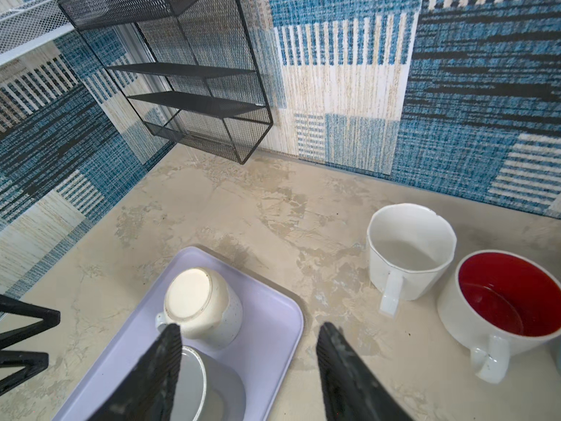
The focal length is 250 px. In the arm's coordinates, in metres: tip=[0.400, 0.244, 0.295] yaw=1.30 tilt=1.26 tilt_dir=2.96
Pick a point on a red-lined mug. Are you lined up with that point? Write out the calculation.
Red-lined mug: pixel (504, 303)
Where the gripper would land if it went straight down: (313, 418)
Error right in the image: about 0.243 m
Error up in the image: about 0.089 m
Image right, in the arm's axes = (cos(yaw), sin(yaw)) = (cos(1.30), sin(1.30)) = (0.267, 0.964)
Image up, in the arm's axes = (-sin(yaw), cos(yaw)) = (-0.964, 0.267)
Move = error right * image right + error up * image up = 0.243 * (0.267, 0.964) + 0.089 * (-0.964, 0.267) = (-0.021, 0.258) m
Goal = tip + move = (0.400, 0.244) + (-0.021, 0.258) = (0.379, 0.502) m
Length of the move = sqrt((-0.021)^2 + 0.258^2) = 0.259 m
Lined up (within 0.02 m)? 0.259 >= 0.02, so no
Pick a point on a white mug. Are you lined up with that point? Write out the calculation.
White mug: pixel (201, 301)
Where the gripper would land if it went straight down: (313, 418)
Error right in the image: about -0.111 m
Error up in the image: about 0.102 m
Image right, in the arm's axes = (cos(yaw), sin(yaw)) = (cos(1.30), sin(1.30)) = (0.267, 0.964)
Image up, in the arm's axes = (-sin(yaw), cos(yaw)) = (-0.964, 0.267)
Move = error right * image right + error up * image up = -0.111 * (0.267, 0.964) + 0.102 * (-0.964, 0.267) = (-0.128, -0.080) m
Goal = tip + move = (0.400, 0.244) + (-0.128, -0.080) = (0.272, 0.164) m
Length of the move = sqrt((-0.128)^2 + (-0.080)^2) = 0.151 m
Lined up (within 0.02 m)? 0.151 >= 0.02, so no
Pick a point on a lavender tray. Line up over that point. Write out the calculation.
Lavender tray: pixel (259, 353)
Where the gripper would land if it went straight down: (313, 418)
Error right in the image: about -0.061 m
Error up in the image: about 0.067 m
Image right, in the arm's axes = (cos(yaw), sin(yaw)) = (cos(1.30), sin(1.30)) = (0.267, 0.964)
Image up, in the arm's axes = (-sin(yaw), cos(yaw)) = (-0.964, 0.267)
Move = error right * image right + error up * image up = -0.061 * (0.267, 0.964) + 0.067 * (-0.964, 0.267) = (-0.081, -0.041) m
Goal = tip + move = (0.400, 0.244) + (-0.081, -0.041) = (0.319, 0.203) m
Length of the move = sqrt((-0.081)^2 + (-0.041)^2) = 0.091 m
Lined up before the move (within 0.02 m)? 0.091 >= 0.02, so no
